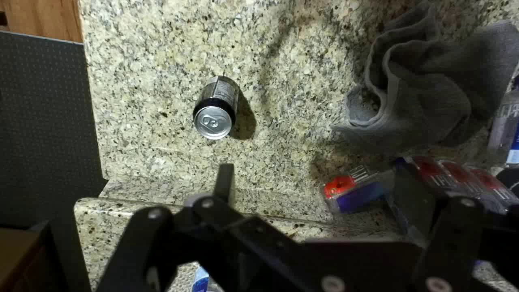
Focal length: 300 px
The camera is 19.9 in above the work surface.
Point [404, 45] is 2.3 in above the work surface.
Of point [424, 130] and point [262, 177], point [262, 177] is lower.
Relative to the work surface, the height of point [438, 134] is 3.9 in.
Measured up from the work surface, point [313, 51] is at 0.0 in.
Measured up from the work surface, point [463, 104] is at 3.6 in.
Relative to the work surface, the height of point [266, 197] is 0.7 in.
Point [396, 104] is 4.5 in above the work surface.
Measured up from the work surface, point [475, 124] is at 1.4 in.
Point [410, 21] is 0.9 in above the work surface.
